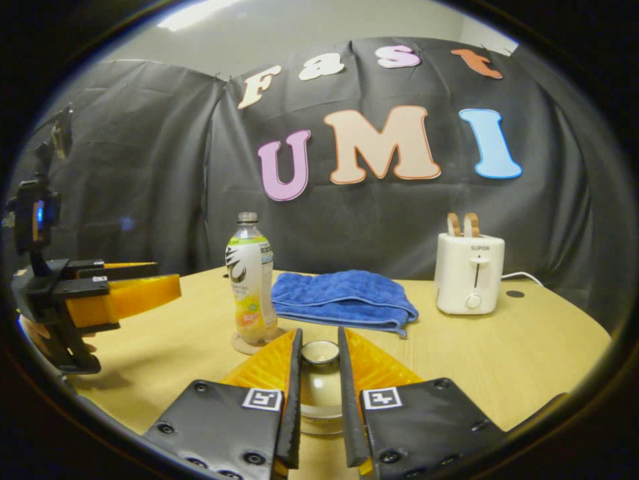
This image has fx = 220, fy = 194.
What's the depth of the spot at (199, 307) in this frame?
The depth is 432 millimeters.
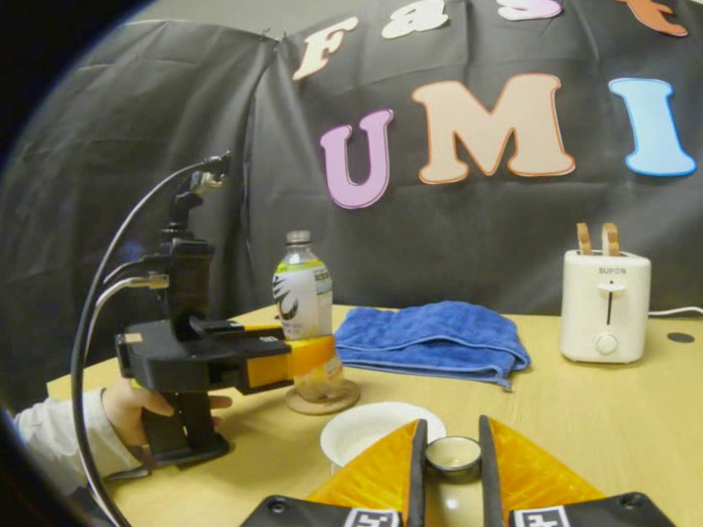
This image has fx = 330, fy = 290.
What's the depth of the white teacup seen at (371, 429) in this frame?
The depth is 202 millimeters.
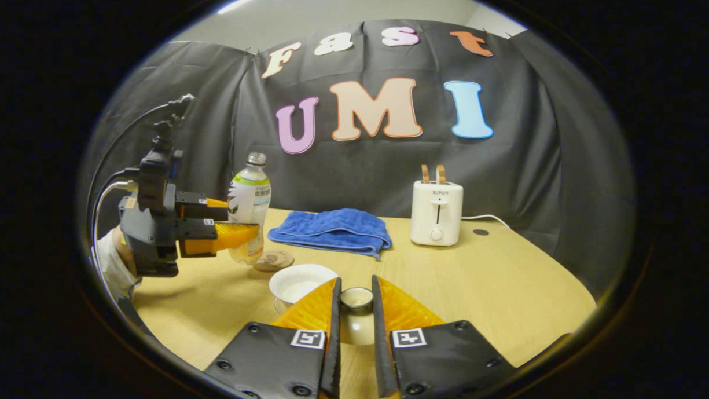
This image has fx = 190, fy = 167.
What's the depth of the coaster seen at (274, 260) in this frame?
The depth is 364 millimeters.
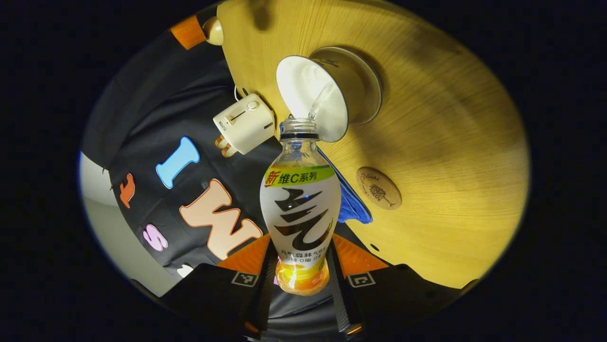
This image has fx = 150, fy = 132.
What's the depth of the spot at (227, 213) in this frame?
The depth is 605 millimeters.
